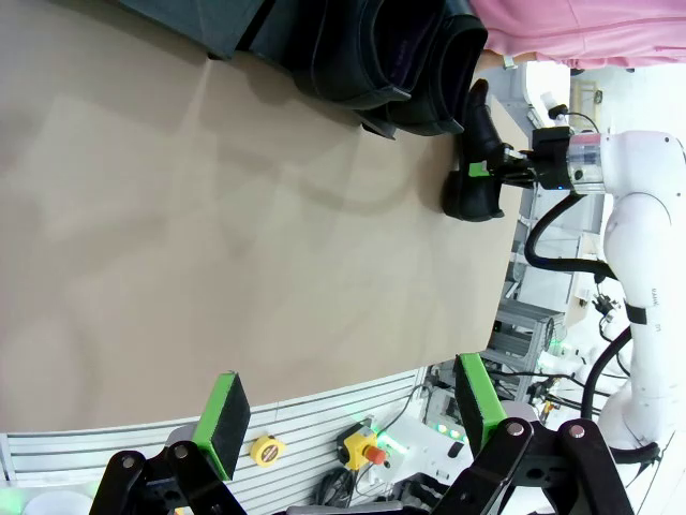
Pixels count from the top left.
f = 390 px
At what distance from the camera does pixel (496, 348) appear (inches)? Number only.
113.6
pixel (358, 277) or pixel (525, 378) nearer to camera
pixel (358, 277)
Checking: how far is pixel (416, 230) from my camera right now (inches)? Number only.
24.9
